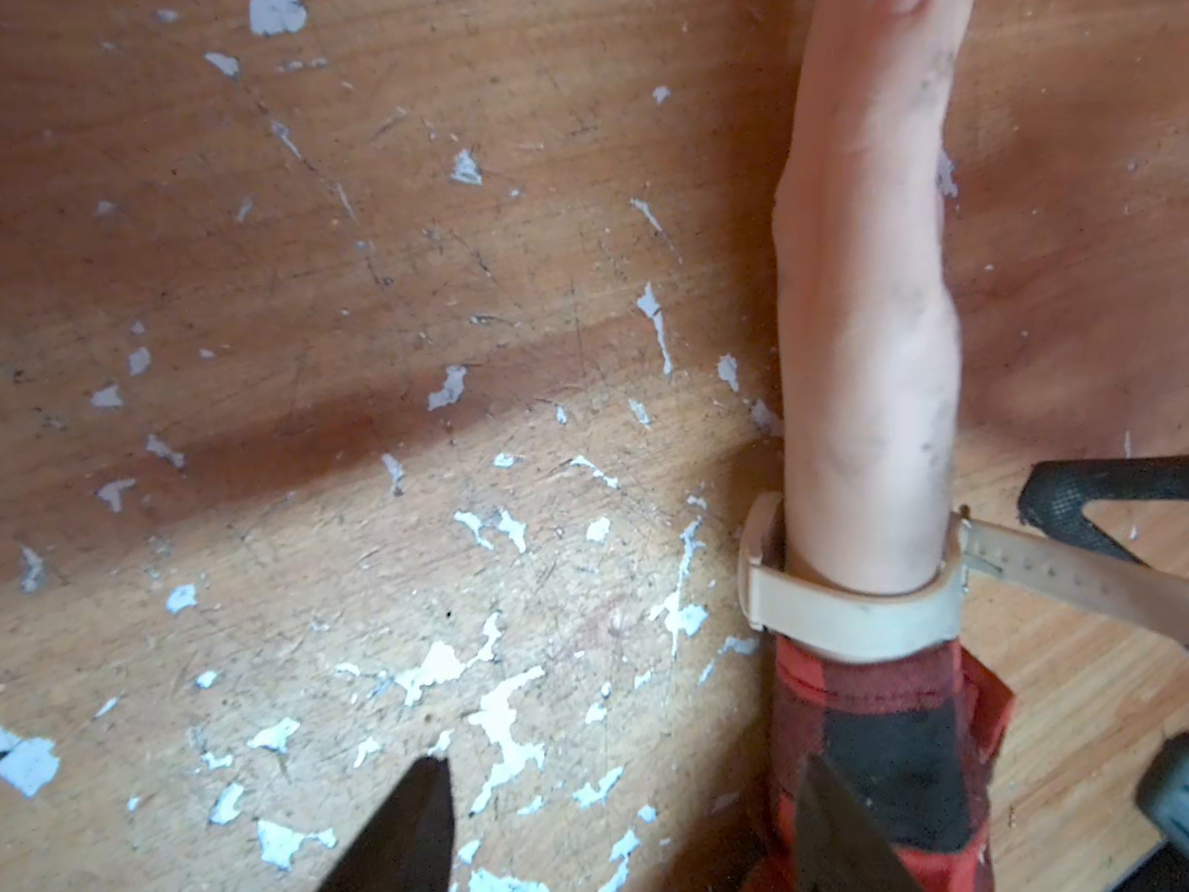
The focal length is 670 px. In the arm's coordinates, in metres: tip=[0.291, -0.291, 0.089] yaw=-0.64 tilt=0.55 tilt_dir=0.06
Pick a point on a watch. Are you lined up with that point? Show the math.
Watch: at (850, 609)
Spot straight below the gripper: (490, 600)
Error right in the picture ~ 0.078 m
Error up in the picture ~ -0.002 m
Picture right, in the arm's axes = (cos(yaw), sin(yaw)) = (cos(-0.64), sin(-0.64)) = (0.802, -0.597)
Picture up, in the arm's axes = (-sin(yaw), cos(yaw)) = (0.597, 0.802)
Move = error right * picture right + error up * picture up = 0.078 * (0.802, -0.597) + (-0.002) * (0.597, 0.802) = (0.061, -0.048) m
New position = tip + move = (0.291, -0.291) + (0.061, -0.048) = (0.352, -0.339) m
Length of the move = sqrt(0.061**2 + (-0.048)**2) = 0.078 m
Lined up (within 0.02 m)? 0.078 >= 0.02, so no
